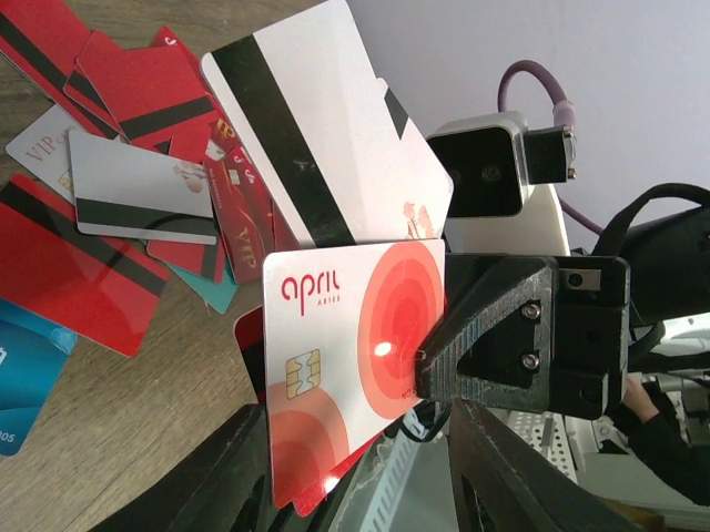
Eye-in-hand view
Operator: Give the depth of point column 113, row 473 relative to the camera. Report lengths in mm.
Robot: 196 mm
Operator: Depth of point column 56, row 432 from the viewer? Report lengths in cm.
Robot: 18.1 cm
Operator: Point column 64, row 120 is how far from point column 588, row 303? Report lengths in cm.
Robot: 26.5 cm
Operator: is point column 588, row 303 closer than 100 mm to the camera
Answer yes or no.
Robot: no
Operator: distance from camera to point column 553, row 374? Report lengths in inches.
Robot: 7.3 in
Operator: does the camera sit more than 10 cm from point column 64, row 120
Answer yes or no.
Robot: yes
